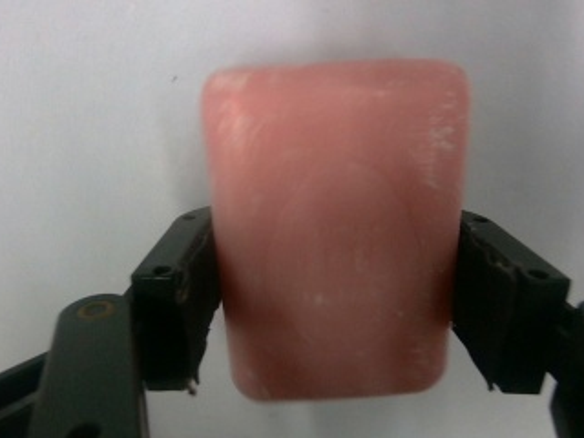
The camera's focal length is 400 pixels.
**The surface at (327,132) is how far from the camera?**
2.7 inches

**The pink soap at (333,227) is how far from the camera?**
2.9 inches

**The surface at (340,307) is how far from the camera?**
3.1 inches

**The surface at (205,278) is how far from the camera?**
3.1 inches

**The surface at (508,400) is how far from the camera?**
5.6 inches

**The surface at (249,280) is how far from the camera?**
3.1 inches

